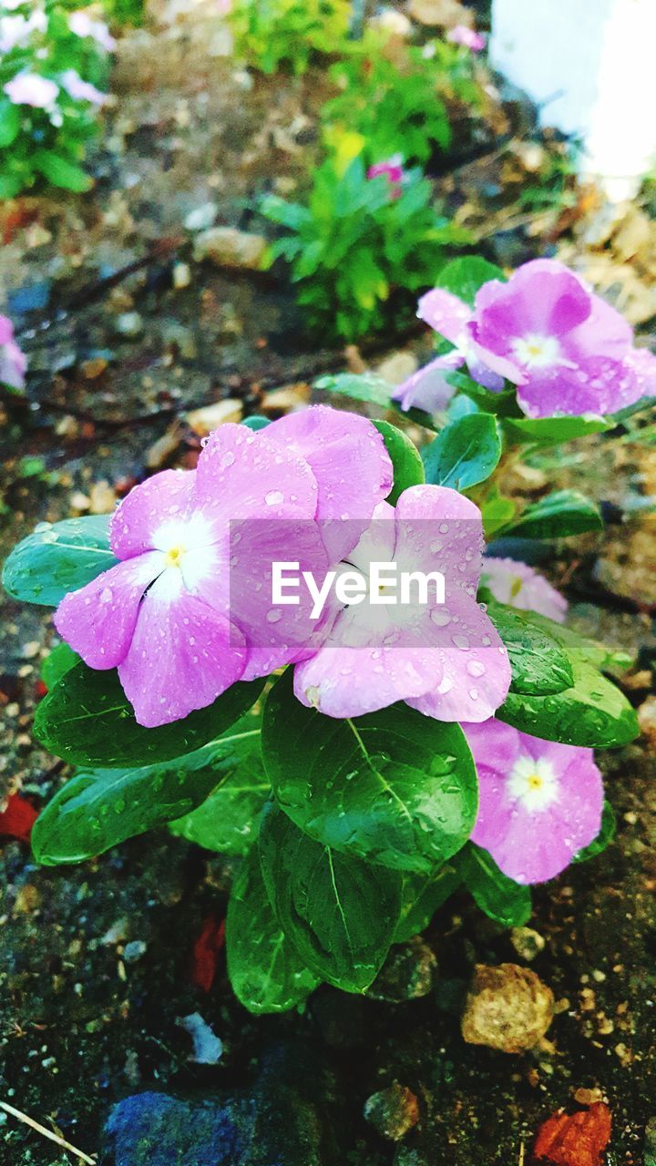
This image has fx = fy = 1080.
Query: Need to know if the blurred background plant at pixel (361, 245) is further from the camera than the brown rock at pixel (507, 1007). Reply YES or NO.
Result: YES
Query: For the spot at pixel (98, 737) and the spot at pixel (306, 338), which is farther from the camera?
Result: spot at pixel (306, 338)
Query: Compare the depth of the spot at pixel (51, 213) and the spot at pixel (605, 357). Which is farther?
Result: spot at pixel (51, 213)
